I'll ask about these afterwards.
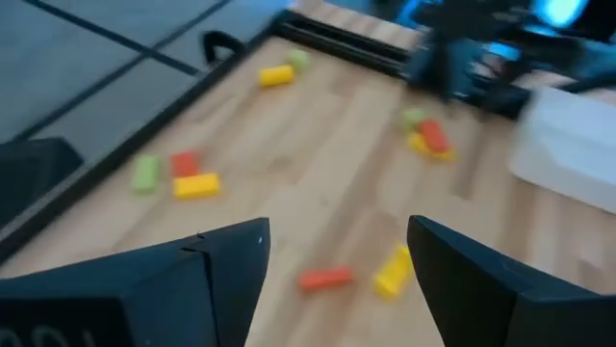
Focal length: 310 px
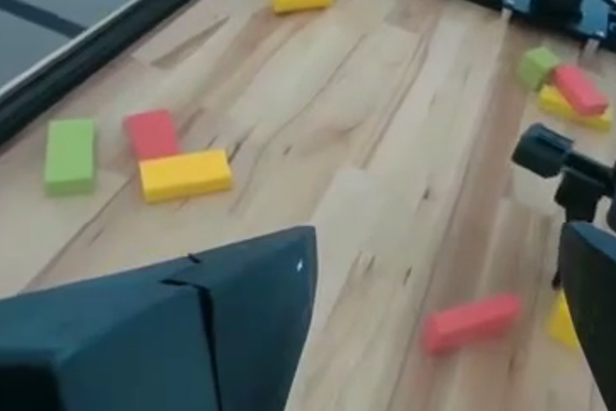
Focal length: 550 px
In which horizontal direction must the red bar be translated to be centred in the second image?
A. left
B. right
B
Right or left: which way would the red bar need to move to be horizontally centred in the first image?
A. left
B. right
A
